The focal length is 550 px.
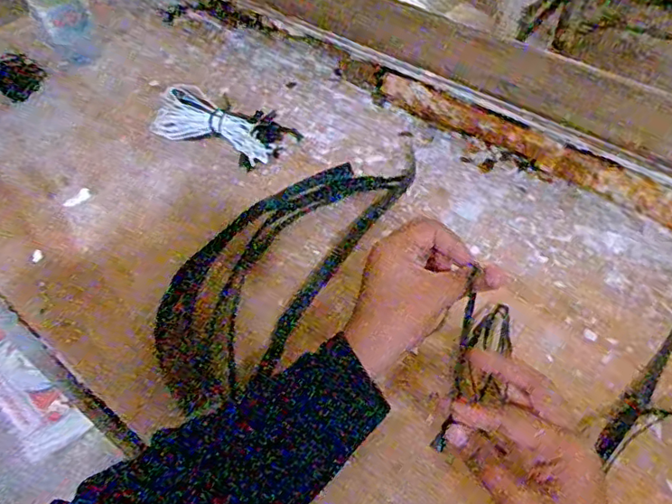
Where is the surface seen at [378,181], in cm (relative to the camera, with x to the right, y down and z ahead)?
(4.5, -7.5, 58.9)

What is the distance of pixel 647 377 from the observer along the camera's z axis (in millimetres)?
444

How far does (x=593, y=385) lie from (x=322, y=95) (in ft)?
1.480

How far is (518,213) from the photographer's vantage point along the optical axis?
0.564 meters

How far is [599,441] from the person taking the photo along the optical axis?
16.41 inches

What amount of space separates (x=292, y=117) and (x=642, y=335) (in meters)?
0.442

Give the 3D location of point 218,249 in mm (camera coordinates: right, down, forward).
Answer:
(-113, -2, 532)

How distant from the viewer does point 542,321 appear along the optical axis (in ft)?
1.590

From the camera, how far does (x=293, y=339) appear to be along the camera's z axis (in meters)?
0.475

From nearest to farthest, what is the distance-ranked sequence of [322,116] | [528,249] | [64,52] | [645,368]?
[645,368], [528,249], [322,116], [64,52]

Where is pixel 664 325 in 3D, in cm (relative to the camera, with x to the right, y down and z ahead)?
(28.0, 6.3, 47.2)

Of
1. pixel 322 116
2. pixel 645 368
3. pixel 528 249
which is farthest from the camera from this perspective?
pixel 322 116

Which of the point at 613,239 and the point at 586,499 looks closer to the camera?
the point at 586,499

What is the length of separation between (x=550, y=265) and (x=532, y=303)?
0.049 metres

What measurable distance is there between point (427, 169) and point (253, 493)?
0.375 meters

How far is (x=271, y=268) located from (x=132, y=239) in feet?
0.539

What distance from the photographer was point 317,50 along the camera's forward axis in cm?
73.5

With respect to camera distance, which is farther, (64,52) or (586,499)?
(64,52)

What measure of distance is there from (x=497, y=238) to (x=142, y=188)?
0.380 metres

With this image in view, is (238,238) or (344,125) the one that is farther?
(344,125)

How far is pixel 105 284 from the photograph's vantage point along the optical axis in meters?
0.577

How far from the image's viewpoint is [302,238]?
0.543m

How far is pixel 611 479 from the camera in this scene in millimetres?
399
